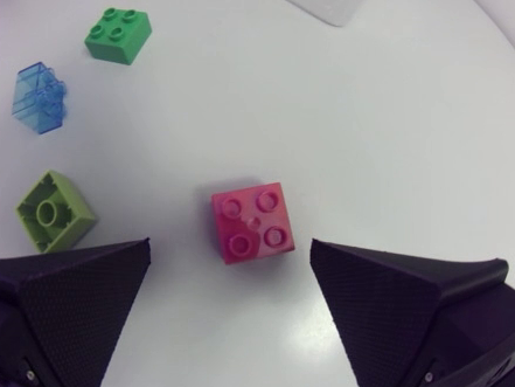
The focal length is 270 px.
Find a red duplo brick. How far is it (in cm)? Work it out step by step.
Location: (252, 226)
Edges: (218, 230), (287, 216)
Span in pixels = √((287 − 218)² + (230 − 216)²) = 70 px
Actual span ≈ 3.1 cm
Depth = focal length × actual span / span in pixels = 270 × 3.1 / 70 = 12.0 cm
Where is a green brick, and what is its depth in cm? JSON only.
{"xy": [120, 32], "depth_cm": 13.3}
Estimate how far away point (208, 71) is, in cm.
15.0
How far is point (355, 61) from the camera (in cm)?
16.0
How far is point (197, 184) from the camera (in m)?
0.14
